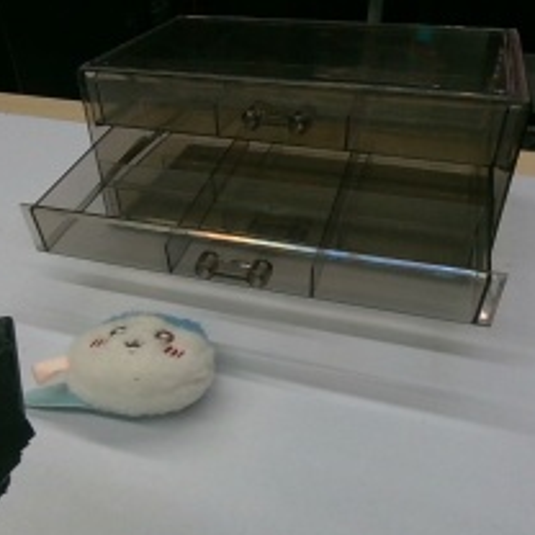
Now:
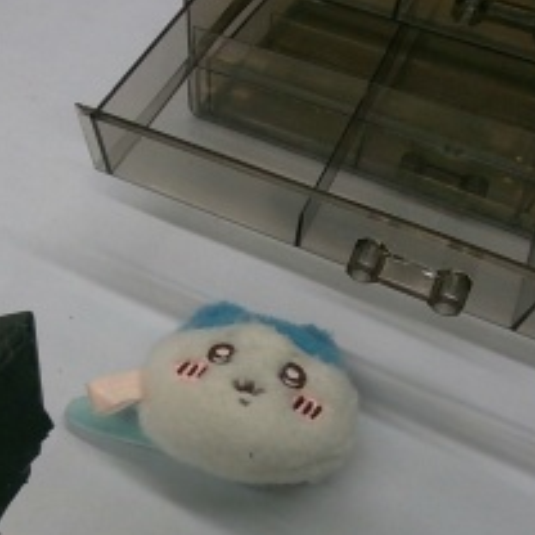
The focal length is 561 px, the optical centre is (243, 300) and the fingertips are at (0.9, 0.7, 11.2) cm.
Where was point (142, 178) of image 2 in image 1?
[69, 249]
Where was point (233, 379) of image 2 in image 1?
[124, 341]
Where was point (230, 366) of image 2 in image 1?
[123, 335]
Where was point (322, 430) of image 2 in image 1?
[185, 362]
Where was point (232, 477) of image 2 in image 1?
[131, 407]
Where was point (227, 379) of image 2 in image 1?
[121, 342]
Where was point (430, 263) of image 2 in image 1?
[245, 258]
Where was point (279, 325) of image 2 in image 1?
[159, 315]
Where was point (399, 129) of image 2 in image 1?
[240, 203]
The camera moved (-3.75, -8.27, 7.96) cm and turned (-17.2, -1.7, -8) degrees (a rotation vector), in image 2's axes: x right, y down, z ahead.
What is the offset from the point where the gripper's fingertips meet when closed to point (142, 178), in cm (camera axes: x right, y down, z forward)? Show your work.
In image 1: (69, 249)
Lens distortion: small
With the camera's turn undone = (69, 249) rotated by (17.2, 1.7, 8) degrees = (95, 45)
Parallax in y = 45 - 178 = -133 px
Pixels from centre = 45 - 300 = -255 px
Depth = (focal length × move down - pixels from centre × move ahead) / parallax = (561 × (-8.27) - (-255) × 7.96) / (-133) = (-4639.47 - (-2029.8)) / (-133) = -2609.67 / (-133) = 19.6 cm
Right of the camera = (x - centre x) × depth / focal length = (142 - 243) × 19.6 / 561 = -3.5 cm
Down from the camera = (y - centre y) × depth / focal length = (178 - 300) × 19.6 / 561 = -4.3 cm
From the fingertips = (right, down, depth) - fingertips = (-3.5, -4.3, 19.6) - (0.9, 0.7, 11.2) = (-4.4, -5.0, 8.4) cm
Between the fingers? no
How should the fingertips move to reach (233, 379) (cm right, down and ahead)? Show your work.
In image 1: (124, 341)
Lens distortion: small
With the camera's turn undone = (124, 341) rotated by (17.2, 1.7, 8) degrees = (146, 155)
Parallax in y = 155 - 379 = -224 px
Pixels from centre = 155 - 300 = -145 px
Depth = (focal length × move down - pixels from centre × move ahead) / parallax = (561 × (-8.27) - (-145) × 7.96) / (-224) = (-4639.47 - (-1154.2)) / (-224) = -3485.27 / (-224) = 15.6 cm
Right of the camera = (x - centre x) × depth / focal length = (233 - 243) × 15.6 / 561 = -0.3 cm
Down from the camera = (y - centre y) × depth / focal length = (379 - 300) × 15.6 / 561 = 2.2 cm
From the fingertips = (right, down, depth) - fingertips = (-0.3, 2.2, 15.6) - (0.9, 0.7, 11.2) = (-1.2, 1.5, 4.4) cm
Between the fingers? no
